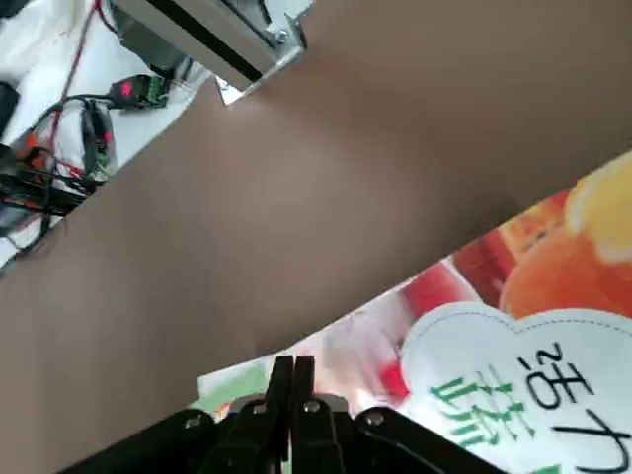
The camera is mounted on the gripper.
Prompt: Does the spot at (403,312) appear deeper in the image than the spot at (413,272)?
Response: no

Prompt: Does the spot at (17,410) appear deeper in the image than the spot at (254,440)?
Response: yes

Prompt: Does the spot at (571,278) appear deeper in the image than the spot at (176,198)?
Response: no

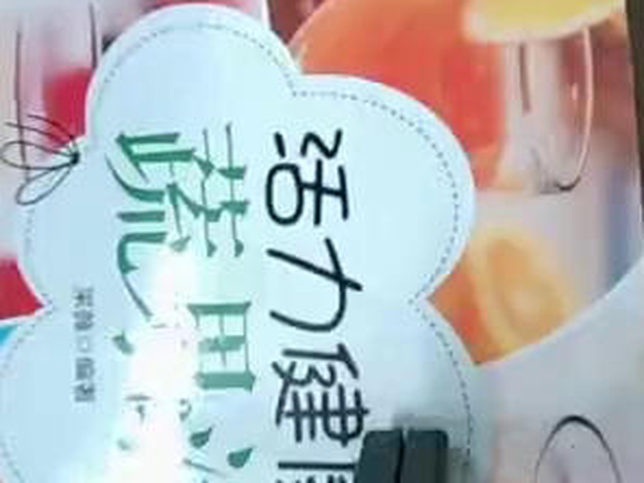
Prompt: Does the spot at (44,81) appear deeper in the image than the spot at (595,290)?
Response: yes

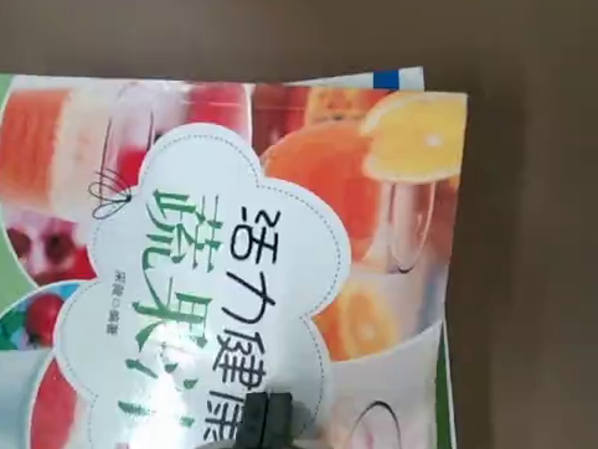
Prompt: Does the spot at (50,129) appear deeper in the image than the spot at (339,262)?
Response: yes

